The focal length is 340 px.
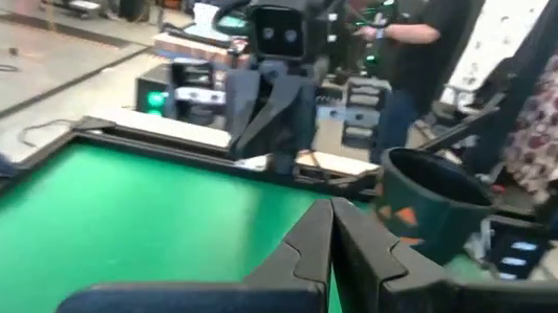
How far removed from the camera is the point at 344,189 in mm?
642

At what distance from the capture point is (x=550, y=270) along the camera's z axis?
1983 mm

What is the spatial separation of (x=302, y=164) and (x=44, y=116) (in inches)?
98.33

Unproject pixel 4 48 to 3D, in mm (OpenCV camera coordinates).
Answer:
(-2624, -1037, 3415)

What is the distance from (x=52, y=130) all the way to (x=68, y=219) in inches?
89.75

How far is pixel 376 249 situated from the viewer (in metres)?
0.069

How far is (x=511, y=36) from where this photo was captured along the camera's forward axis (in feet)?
8.944

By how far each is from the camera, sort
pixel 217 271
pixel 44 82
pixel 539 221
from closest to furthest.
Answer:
pixel 217 271
pixel 539 221
pixel 44 82

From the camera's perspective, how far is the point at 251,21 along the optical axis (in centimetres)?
26.8

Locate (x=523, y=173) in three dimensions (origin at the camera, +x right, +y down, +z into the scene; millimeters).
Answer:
(1796, 123, 2358)

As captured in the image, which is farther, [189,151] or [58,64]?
[58,64]

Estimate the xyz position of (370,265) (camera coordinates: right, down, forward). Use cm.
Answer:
(1.7, 2.1, 6.3)

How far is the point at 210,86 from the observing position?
29.2cm

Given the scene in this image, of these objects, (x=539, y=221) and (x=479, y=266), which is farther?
(x=539, y=221)

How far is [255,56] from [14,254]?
1.135ft

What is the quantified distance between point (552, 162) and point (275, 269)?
110.92 inches

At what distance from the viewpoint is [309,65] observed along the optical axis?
279 mm

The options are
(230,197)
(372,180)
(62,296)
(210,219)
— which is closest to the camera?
(62,296)

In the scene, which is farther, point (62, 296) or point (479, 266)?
point (479, 266)

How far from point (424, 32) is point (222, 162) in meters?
1.438

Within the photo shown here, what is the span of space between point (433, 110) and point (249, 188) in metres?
2.550

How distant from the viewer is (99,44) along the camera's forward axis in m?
4.279

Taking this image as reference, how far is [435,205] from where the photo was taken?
434 mm
